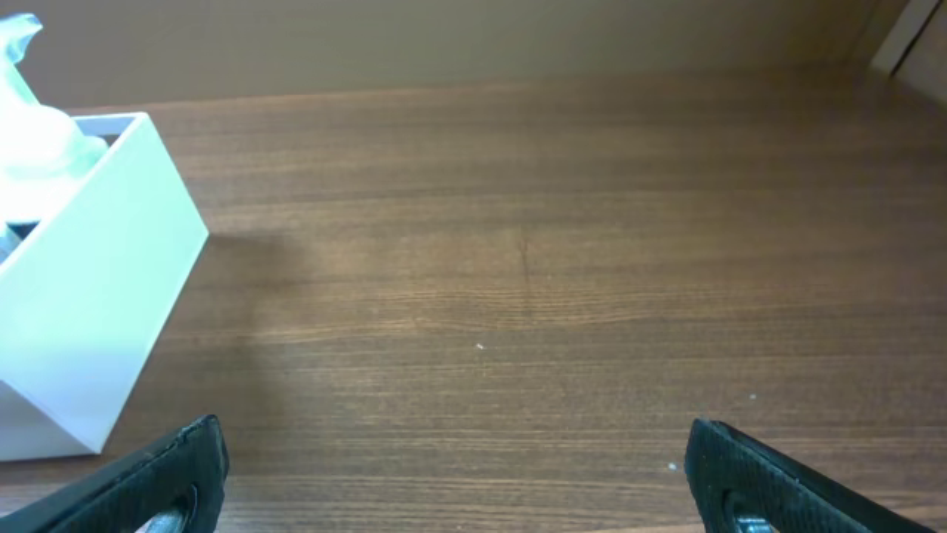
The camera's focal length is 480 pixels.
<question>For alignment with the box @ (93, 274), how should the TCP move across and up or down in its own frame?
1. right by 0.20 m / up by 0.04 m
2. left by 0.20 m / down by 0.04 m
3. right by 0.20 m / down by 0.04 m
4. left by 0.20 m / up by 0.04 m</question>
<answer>2</answer>
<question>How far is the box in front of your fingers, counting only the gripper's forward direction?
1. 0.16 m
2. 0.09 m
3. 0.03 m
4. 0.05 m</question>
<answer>1</answer>
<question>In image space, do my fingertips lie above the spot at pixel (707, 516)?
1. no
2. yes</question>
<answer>2</answer>
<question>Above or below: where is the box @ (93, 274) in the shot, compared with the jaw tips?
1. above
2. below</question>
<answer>1</answer>
